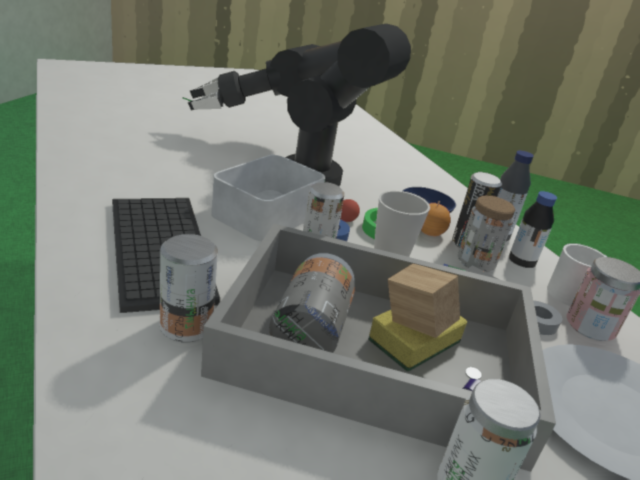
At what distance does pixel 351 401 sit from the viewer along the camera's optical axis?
616 millimetres

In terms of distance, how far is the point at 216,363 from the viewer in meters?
0.636

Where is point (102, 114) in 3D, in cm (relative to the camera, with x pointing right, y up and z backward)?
(-51.3, 29.6, -132.4)

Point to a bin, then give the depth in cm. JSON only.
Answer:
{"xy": [264, 185], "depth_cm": 108.7}

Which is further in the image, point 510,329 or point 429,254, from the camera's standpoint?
point 429,254

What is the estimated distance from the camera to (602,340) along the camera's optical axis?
32.61 inches

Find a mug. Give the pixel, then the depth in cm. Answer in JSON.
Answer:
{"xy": [571, 271], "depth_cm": 88.6}

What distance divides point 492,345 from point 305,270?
285 mm

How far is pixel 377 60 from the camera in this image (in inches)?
37.71

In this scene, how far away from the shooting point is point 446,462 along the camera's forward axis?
0.552 meters

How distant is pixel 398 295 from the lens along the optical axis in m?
0.704

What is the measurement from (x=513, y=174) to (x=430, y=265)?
32.4 centimetres

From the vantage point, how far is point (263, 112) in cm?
151.8

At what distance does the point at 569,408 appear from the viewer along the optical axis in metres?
0.693

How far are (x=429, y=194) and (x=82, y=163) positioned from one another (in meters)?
0.691

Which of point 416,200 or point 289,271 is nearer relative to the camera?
point 289,271

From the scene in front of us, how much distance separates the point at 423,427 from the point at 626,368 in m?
0.346

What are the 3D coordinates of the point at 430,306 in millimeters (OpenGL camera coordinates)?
(132, -79, -669)

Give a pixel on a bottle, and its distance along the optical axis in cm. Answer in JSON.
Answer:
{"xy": [533, 231], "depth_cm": 95.9}

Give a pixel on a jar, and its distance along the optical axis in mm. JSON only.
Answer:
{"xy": [604, 299], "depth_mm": 798}

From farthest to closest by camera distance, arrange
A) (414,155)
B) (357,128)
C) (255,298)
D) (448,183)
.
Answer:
(357,128) → (414,155) → (448,183) → (255,298)
